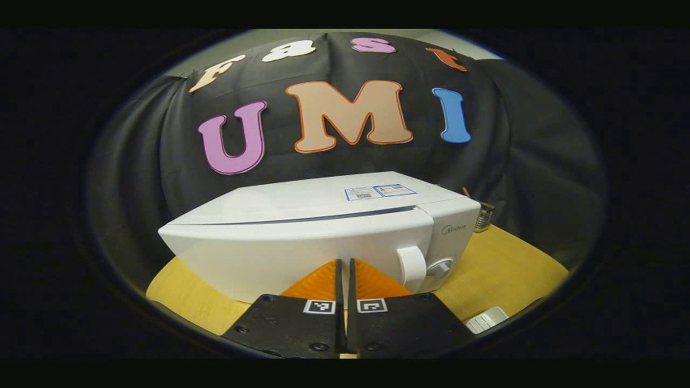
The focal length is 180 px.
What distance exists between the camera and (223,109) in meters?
0.39

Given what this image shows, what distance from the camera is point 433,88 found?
40.9 cm

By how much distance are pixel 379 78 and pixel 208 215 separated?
1.907 feet

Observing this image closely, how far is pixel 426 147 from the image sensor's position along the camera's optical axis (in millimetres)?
486

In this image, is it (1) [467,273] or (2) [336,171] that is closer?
(1) [467,273]

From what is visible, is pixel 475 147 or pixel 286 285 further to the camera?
pixel 475 147

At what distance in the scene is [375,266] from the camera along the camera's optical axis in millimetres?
149

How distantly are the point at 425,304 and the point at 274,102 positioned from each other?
0.58 meters

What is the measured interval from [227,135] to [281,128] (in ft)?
0.65

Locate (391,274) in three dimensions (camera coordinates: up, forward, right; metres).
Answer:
(-0.087, 0.157, 0.047)

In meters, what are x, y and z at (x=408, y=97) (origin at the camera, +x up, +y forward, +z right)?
(0.363, 0.424, 0.198)

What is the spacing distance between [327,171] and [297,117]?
0.21 meters

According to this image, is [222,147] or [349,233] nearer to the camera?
[349,233]

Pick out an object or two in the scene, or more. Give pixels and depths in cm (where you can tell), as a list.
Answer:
- closed microwave [323, 231]: 13.2 cm
- table [506, 263]

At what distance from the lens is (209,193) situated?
49.5cm

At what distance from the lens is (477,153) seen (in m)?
0.49

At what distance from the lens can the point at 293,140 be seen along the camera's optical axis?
1.513 feet

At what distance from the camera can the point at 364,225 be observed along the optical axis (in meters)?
0.14
